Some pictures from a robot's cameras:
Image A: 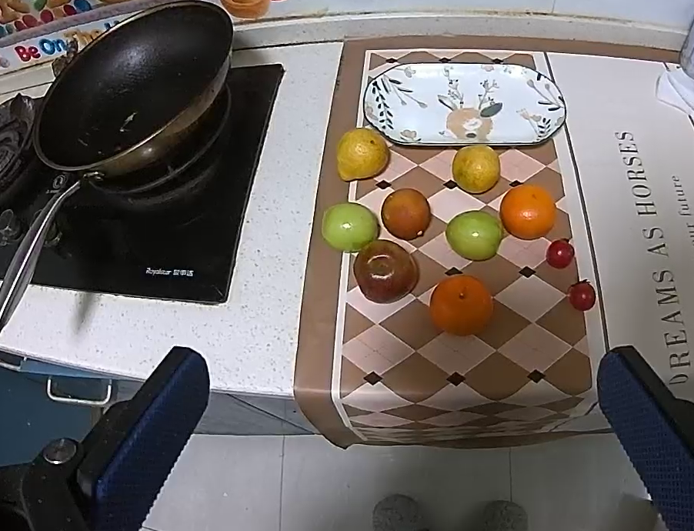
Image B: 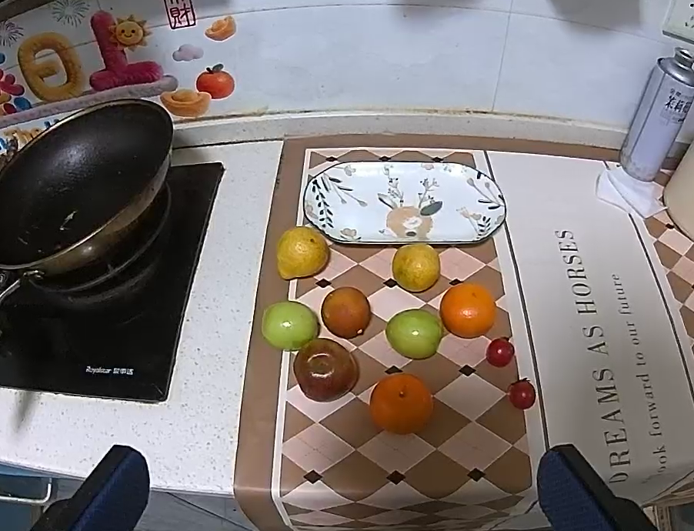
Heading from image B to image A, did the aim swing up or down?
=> down
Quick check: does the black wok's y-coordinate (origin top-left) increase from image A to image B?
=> yes
